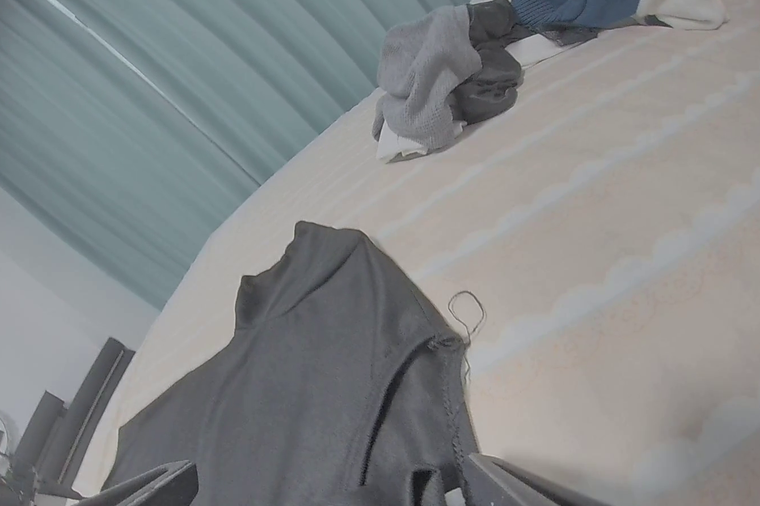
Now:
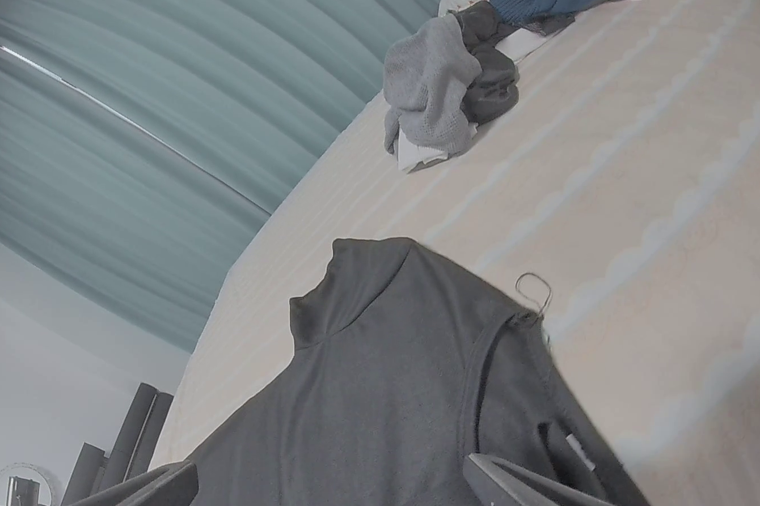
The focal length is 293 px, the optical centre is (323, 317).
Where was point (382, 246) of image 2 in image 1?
[337, 235]
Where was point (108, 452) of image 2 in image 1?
[68, 403]
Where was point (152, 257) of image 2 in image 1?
[137, 211]
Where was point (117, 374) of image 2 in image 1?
[88, 326]
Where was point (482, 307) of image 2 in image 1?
[405, 320]
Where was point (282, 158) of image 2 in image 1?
[283, 130]
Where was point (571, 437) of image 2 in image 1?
[456, 492]
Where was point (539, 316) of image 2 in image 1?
[464, 342]
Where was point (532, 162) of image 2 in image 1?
[507, 170]
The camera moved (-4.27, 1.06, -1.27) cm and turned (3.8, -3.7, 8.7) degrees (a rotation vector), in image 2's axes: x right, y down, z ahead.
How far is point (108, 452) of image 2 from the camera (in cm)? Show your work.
Same point in image 1: (68, 403)
Lens distortion: too large to triangulate
Estimated depth ≈ 176.1 cm
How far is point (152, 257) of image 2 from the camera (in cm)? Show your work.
Same point in image 1: (137, 211)
Lens distortion: too large to triangulate
Estimated depth ≈ 187.6 cm
